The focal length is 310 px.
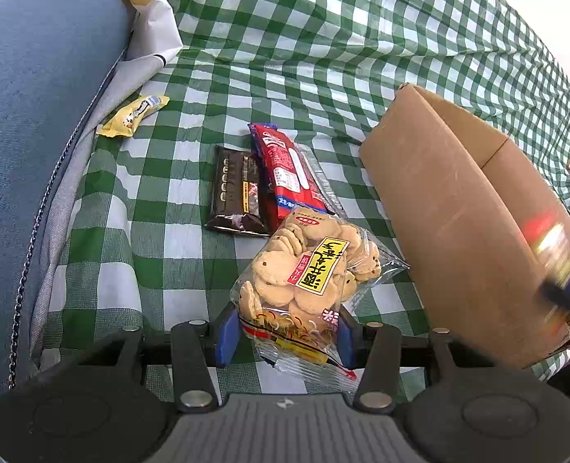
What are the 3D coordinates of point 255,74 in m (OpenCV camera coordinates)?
(-0.050, -0.262, 0.459)

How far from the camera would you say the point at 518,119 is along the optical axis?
71.1cm

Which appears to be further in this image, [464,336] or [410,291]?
[410,291]

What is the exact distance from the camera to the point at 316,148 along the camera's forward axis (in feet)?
1.306

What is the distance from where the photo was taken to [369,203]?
1.198ft

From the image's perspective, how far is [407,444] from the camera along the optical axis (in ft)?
0.147

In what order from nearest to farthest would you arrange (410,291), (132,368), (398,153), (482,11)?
(132,368) < (410,291) < (398,153) < (482,11)

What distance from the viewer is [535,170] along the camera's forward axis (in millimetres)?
380

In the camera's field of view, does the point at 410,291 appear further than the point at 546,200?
No

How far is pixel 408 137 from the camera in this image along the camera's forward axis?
325 millimetres

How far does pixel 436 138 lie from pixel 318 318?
24.7 centimetres

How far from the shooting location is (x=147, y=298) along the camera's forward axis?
19.5 centimetres

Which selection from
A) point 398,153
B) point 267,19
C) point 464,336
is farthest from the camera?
point 267,19

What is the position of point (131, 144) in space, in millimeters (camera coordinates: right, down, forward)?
(-161, -92, 282)

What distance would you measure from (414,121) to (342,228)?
8.89 inches

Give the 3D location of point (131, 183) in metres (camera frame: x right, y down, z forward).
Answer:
(-0.140, -0.044, 0.252)

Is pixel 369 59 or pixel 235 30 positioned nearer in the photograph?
pixel 235 30

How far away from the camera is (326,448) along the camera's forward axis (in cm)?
4.6

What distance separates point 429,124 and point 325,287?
0.248 metres

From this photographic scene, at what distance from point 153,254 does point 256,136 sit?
177 mm

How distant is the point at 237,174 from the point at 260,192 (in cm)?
2.9

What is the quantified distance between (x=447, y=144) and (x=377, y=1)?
418 millimetres

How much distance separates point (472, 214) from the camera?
0.238 meters
